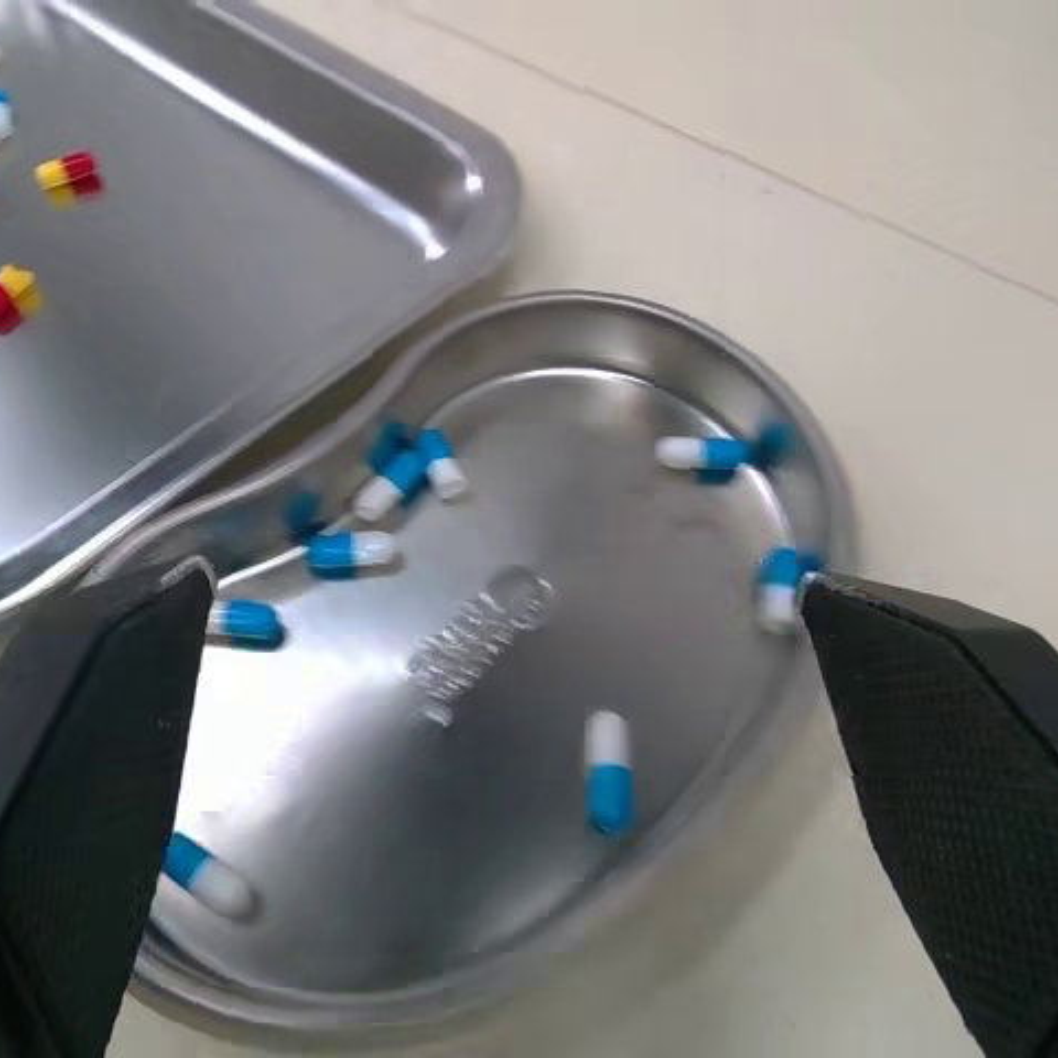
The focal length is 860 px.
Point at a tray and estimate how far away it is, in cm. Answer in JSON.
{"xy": [422, 854], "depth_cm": 16.5}
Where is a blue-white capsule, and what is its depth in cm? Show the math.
Position in the image: (607, 732)
Opposite edges: (607, 712), (611, 833)
Size in the image = √((611 - 607)² + (833 - 712)²) = 121 px
Actual size ≈ 2.5 cm
Depth = focal length × actual size / size in the image = 860 × 2.5 / 121 = 17.8 cm
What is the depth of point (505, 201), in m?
0.24
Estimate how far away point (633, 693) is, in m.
0.18
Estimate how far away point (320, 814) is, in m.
0.17
